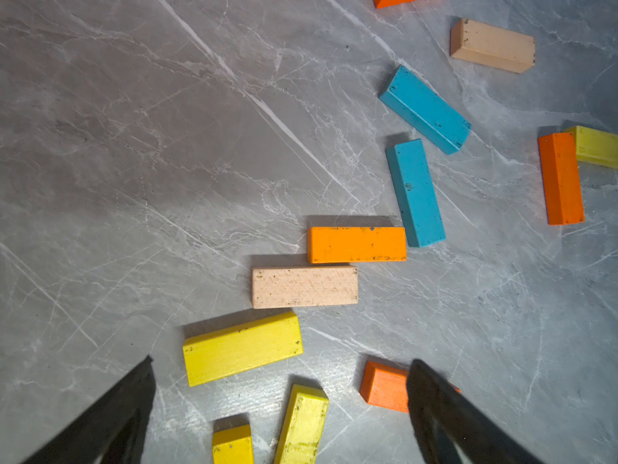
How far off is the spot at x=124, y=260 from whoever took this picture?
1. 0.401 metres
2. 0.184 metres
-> 2.
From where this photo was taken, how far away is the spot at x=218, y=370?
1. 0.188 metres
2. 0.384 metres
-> 1.
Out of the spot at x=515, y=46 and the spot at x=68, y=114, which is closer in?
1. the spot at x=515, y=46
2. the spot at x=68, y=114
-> 2.
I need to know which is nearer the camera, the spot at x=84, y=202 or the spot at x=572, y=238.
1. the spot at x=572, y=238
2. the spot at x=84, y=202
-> 2.
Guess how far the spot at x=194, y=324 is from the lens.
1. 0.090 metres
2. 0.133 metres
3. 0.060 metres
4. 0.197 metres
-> 4.
